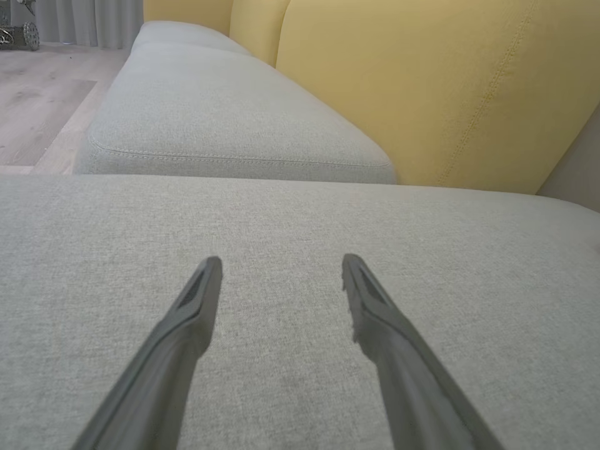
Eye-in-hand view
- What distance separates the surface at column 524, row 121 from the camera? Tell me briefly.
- About 54.0 cm.
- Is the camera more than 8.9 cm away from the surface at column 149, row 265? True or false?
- true
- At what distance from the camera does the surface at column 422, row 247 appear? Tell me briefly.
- Depth: 26.1 cm.
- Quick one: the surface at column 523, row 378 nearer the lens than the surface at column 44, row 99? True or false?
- true
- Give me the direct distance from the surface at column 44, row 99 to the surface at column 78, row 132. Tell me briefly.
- Around 50.8 cm.
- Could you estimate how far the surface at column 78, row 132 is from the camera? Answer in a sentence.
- I'd estimate 117.9 cm.
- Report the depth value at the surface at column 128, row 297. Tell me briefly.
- Approximately 15.8 cm.
